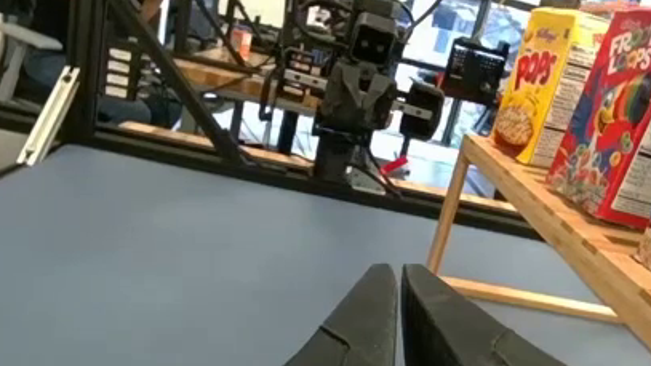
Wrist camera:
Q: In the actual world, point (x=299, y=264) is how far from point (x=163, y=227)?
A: 0.130 metres
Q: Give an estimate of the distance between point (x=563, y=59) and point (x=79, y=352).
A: 0.415 metres
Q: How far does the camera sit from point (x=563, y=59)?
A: 0.416 metres
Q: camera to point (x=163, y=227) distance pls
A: 0.486 metres
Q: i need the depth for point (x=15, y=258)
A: 0.393 metres
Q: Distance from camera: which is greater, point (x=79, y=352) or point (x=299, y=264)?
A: Point (x=299, y=264)
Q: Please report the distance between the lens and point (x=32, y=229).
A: 0.434 metres
